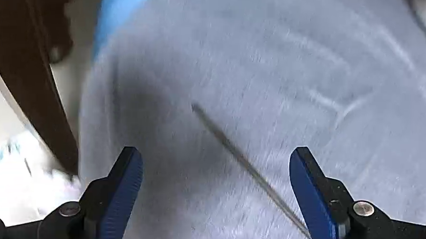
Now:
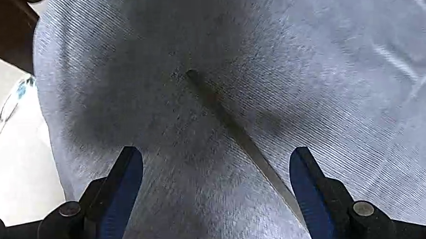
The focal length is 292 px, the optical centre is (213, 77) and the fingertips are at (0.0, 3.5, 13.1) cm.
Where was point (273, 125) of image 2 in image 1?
[247, 141]
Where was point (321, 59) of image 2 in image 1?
[272, 99]
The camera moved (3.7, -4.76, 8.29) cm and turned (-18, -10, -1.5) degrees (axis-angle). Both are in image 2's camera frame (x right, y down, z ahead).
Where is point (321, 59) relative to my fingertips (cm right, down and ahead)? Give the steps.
In image 1: (272, 99)
Lens distortion: small
With the camera's turn undone = (272, 99) rotated by (18, 10, 1.5) degrees = (331, 7)
Parallax in y = 7 - 59 = -52 px
Pixels from centre = 7 - 77 = -70 px
Depth = (focal length * move down - pixels from centre * move ahead) / parallax = (292 * (-4.76) - (-70) * 8.29) / (-52) = (-1389.92 - (-580.3)) / (-52) = -809.62 / (-52) = 15.6 cm
Right of the camera: about 6.1 cm
Down from the camera: about -1.0 cm
From the fingertips = (right, down, depth) - fingertips = (6.1, -1.0, 15.6) - (0.0, 3.5, 13.1) = (6.1, -4.5, 2.5) cm
Between the fingers? no
